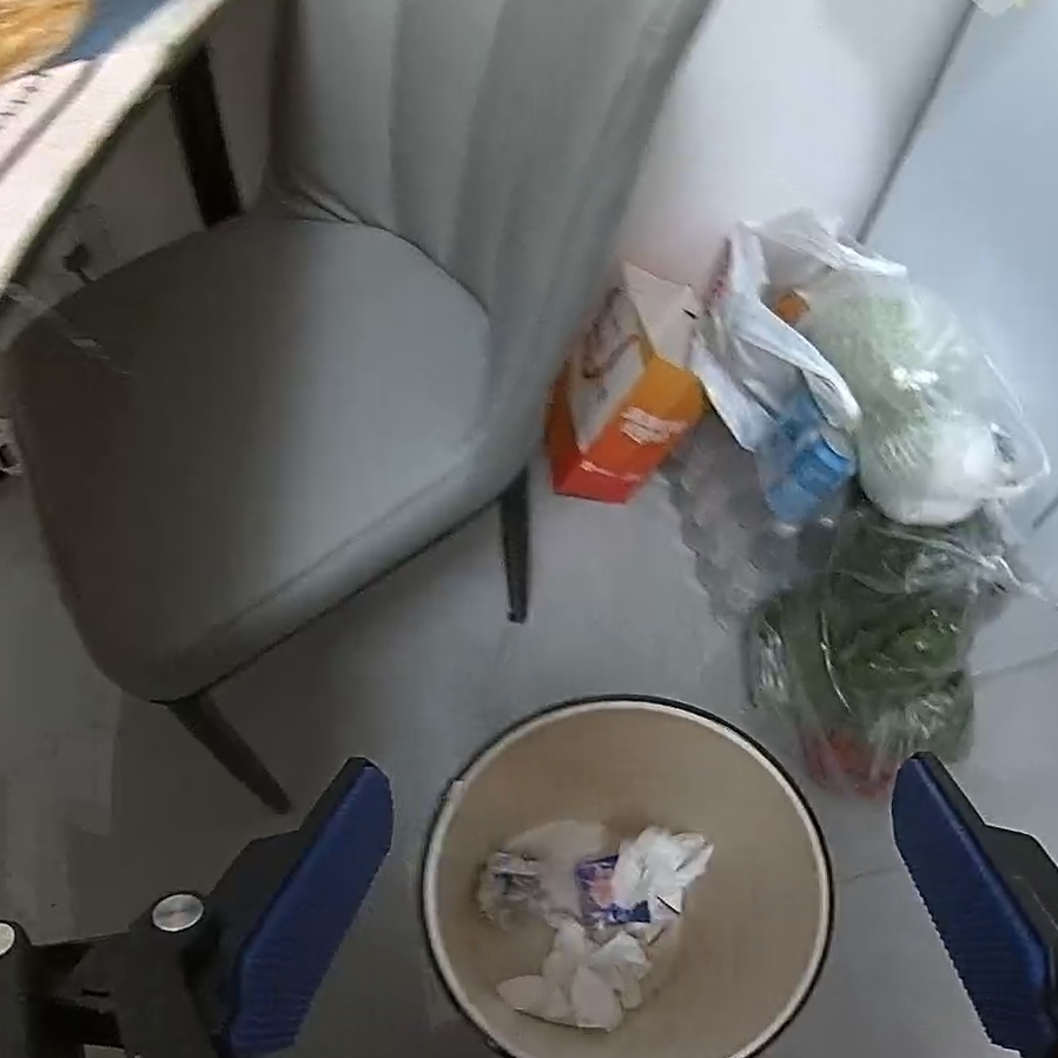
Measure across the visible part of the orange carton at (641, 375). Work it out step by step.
True size ~ 32.4 cm
Edges: (571, 494), (691, 291)
Size in pixels = sqrt((691 - 571)**2 + (494 - 291)**2) = 236 px
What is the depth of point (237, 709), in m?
0.769
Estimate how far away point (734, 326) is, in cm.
74.4
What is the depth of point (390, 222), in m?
0.602
